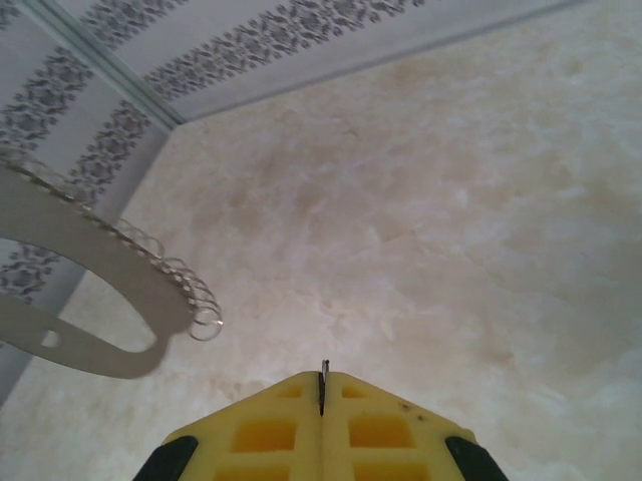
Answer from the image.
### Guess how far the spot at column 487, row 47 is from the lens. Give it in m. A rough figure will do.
Close to 0.41m.

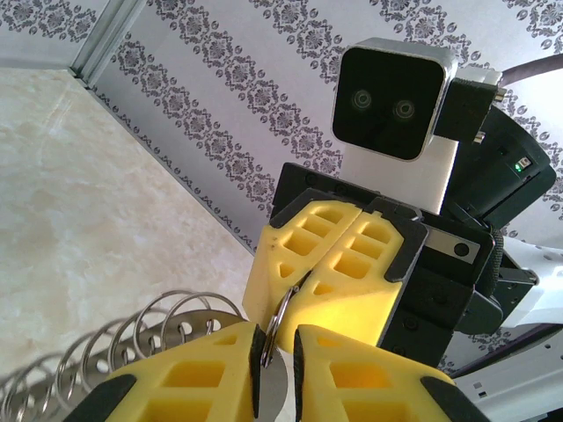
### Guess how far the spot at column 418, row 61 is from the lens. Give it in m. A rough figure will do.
Close to 0.13m.

